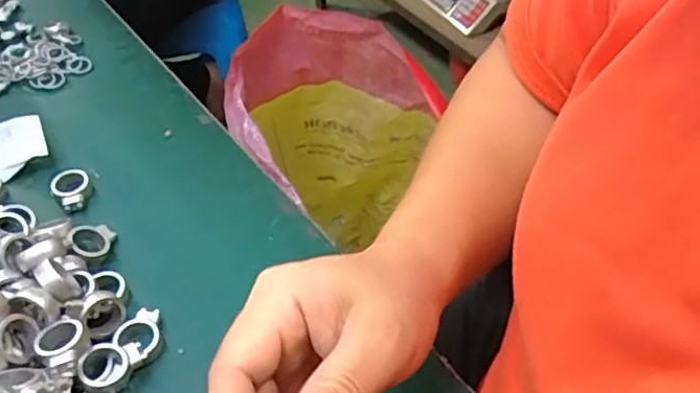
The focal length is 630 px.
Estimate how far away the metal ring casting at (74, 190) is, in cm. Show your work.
Edge pixels: (70, 168), (70, 213)
Physical size ≈ 3.1 cm
Size in pixels = 213 − 168 = 45 px
Depth = focal length × physical size / size in pixels = 630 × 3.1 / 45 = 43.4 cm
